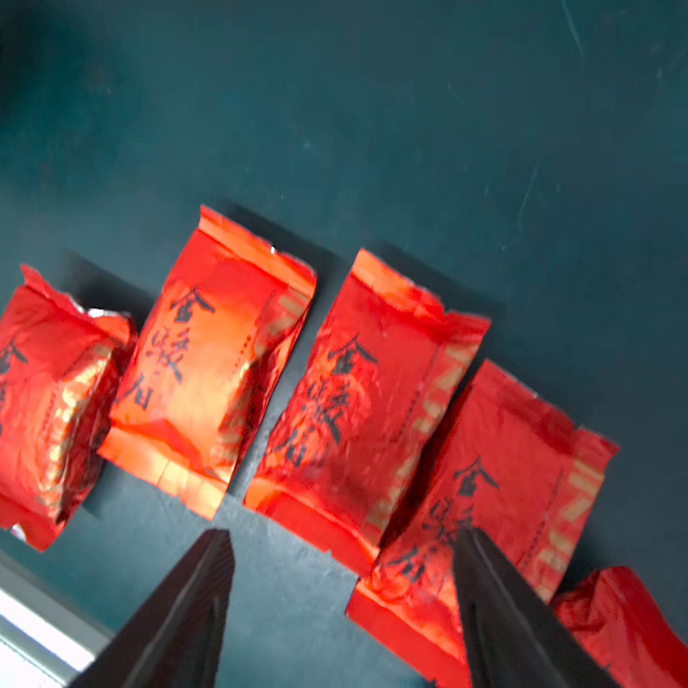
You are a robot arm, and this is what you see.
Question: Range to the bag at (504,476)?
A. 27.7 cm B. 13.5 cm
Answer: B

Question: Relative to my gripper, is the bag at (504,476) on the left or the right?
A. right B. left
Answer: A

